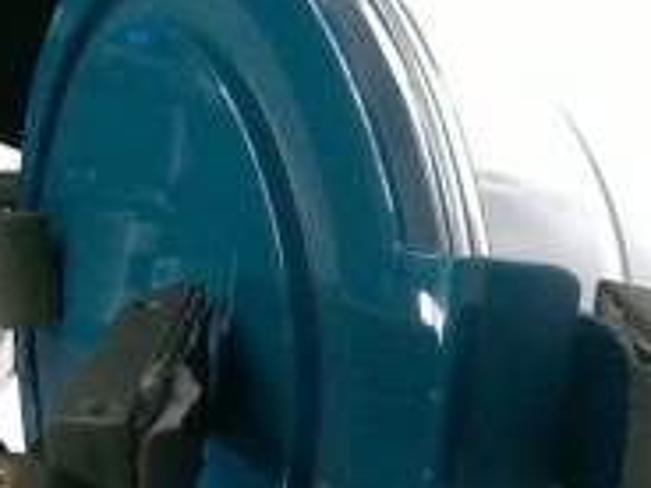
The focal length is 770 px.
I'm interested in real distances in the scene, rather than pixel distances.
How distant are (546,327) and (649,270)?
8.7 centimetres

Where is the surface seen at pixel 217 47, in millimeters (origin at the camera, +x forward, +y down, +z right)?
(103, -26, -14)

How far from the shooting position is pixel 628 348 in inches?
3.28

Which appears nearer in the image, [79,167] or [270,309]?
[270,309]

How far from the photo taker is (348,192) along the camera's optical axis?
8.3 centimetres

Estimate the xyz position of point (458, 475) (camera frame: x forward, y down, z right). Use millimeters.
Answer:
(72, 22, 13)

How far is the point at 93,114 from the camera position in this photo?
0.15 m

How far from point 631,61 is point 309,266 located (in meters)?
0.12

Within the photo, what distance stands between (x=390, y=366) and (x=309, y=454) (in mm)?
18

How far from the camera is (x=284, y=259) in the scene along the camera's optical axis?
0.292 feet

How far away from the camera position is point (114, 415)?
0.07 metres

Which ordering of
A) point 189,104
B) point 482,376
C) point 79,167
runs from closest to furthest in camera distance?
1. point 482,376
2. point 189,104
3. point 79,167

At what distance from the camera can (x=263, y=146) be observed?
0.09 metres

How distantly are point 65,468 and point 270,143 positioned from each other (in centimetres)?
4.4

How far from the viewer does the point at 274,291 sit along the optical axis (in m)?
0.09

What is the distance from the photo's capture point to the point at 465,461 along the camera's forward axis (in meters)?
0.07

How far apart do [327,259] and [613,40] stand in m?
0.12

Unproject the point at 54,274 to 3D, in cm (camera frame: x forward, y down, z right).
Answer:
(16.9, 0.7, -5.9)

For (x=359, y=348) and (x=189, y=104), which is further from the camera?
(x=189, y=104)

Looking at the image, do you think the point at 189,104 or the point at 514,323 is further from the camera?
the point at 189,104

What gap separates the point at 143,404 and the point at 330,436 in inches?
0.87

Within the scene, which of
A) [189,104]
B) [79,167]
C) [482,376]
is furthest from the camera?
[79,167]

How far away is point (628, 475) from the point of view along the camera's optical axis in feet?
0.27
